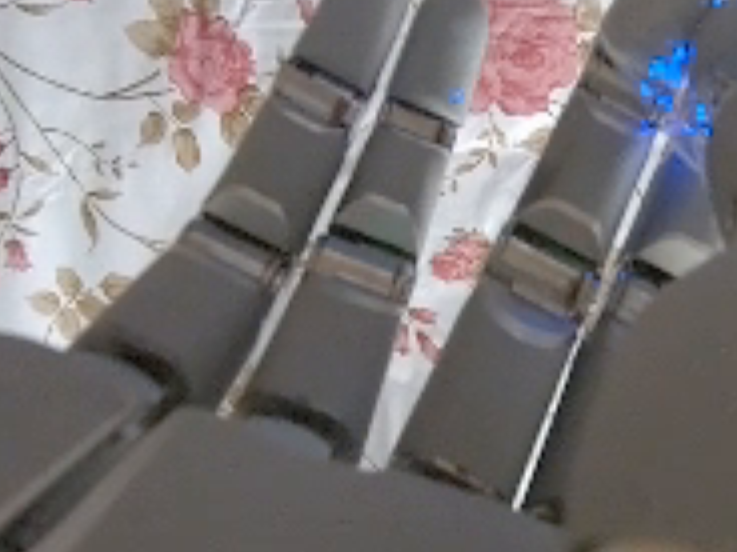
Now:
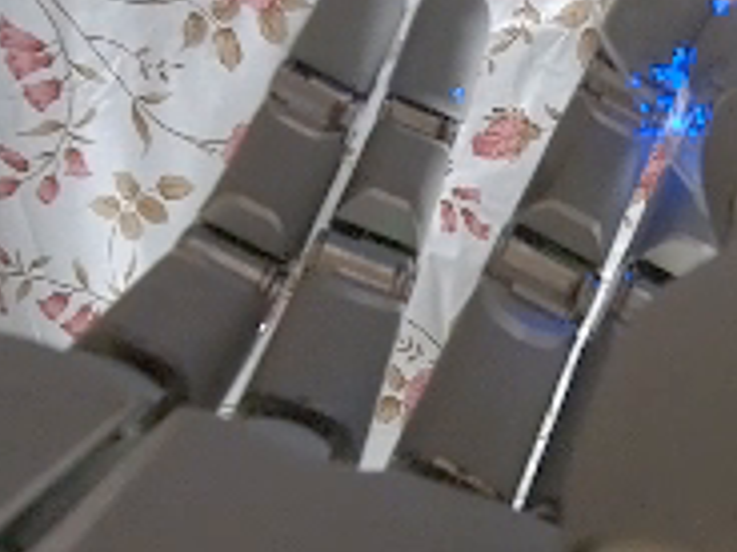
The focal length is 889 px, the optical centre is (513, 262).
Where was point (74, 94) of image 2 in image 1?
[21, 184]
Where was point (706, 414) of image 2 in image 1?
on the gripper
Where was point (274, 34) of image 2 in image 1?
[235, 138]
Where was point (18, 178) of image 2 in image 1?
out of view
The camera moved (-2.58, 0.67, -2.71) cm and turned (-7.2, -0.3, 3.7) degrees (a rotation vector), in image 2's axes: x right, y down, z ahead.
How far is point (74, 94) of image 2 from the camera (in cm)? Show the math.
Same point in image 1: (21, 184)
Lens distortion: small, but non-square pixels can throw off triangulation
Depth by eye ≈ 59.9 cm
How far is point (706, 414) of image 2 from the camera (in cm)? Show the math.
Same point in image 1: it moves with the camera, so can't triangulate
Depth by eye ≈ 5.2 cm
